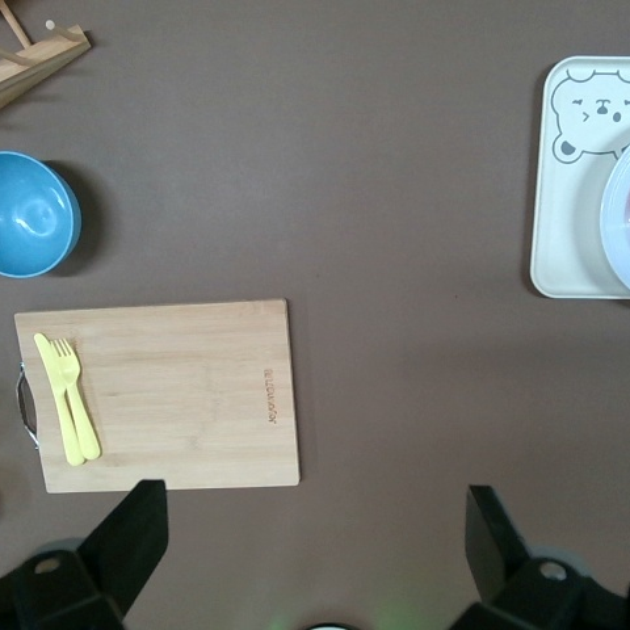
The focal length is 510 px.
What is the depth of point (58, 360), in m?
0.616
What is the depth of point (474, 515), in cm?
14.1
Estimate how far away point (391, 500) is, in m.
0.663
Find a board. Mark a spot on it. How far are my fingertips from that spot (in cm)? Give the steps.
Where the fingertips would meet: pixel (317, 512), depth ≈ 16.4 cm
Board: pixel (175, 395), depth ≈ 62.7 cm
Ahead = object depth − fingertip depth = 62.7 − 16.4 = 46.3 cm
Right of the fingertips ≈ -20.4 cm
Down from the fingertips ≈ 3.0 cm
Straight-line distance = √(ahead² + right² + down²) = √(46.3² + (-20.4)² + 3.0²) = 50.7 cm
